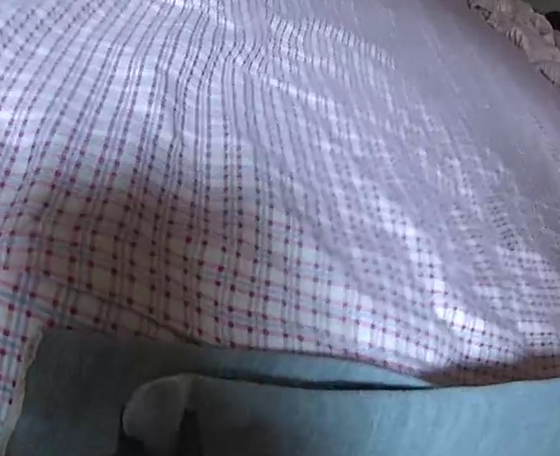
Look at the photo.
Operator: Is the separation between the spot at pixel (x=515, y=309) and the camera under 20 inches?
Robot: yes
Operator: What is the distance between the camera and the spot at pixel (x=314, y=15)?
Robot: ~16.3 inches
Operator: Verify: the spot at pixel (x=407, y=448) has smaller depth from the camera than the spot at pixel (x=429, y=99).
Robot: yes
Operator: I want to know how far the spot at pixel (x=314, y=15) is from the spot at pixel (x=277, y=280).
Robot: ~12.2 inches
